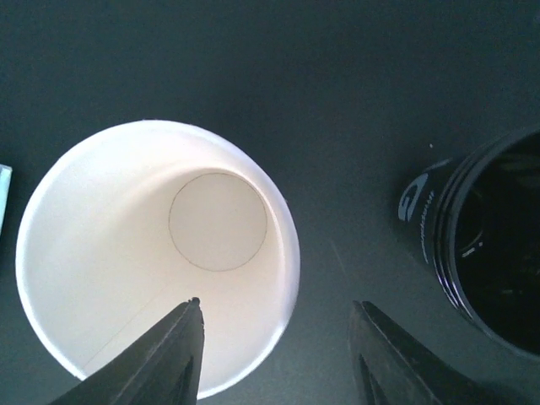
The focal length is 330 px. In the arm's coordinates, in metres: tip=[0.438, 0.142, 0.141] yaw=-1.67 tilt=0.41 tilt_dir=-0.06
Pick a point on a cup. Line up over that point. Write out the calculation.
Cup: at (154, 215)
Spot straight below the gripper: (276, 311)
Gap right in the image ≈ -0.068 m
Gap up in the image ≈ 0.023 m
Image right, in the arm's axes = (cos(yaw), sin(yaw)) = (cos(-1.67), sin(-1.67)) = (-0.099, -0.995)
Image up, in the arm's axes = (-sin(yaw), cos(yaw)) = (0.995, -0.099)
Move = gap right * image right + gap up * image up = -0.068 * (-0.099, -0.995) + 0.023 * (0.995, -0.099) = (0.030, 0.065) m
New position = tip + move = (0.438, 0.142) + (0.030, 0.065) = (0.468, 0.207) m
Length of the move = sqrt(0.030^2 + 0.065^2) = 0.072 m
Lined up before moving (within 0.02 m)? 0.072 >= 0.02, so no
